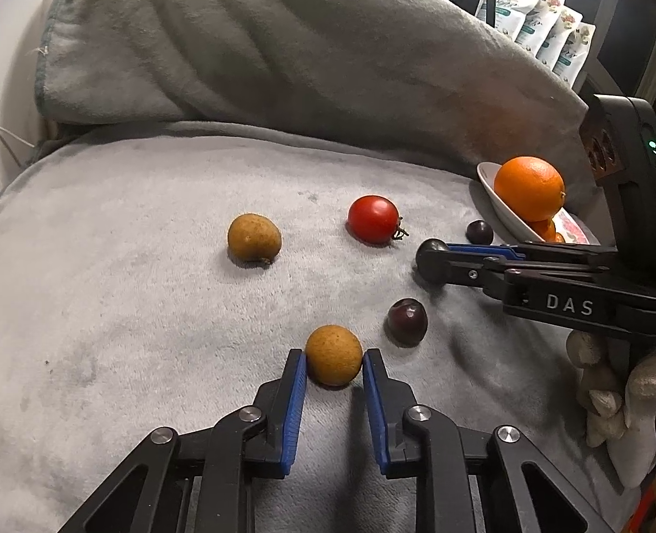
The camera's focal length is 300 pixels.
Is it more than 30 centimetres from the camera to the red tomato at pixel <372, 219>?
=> No
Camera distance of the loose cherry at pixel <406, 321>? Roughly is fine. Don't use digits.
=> Fourteen centimetres
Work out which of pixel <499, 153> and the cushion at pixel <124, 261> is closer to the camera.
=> The cushion at pixel <124, 261>
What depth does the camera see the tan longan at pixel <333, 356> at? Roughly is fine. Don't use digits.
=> Eleven centimetres
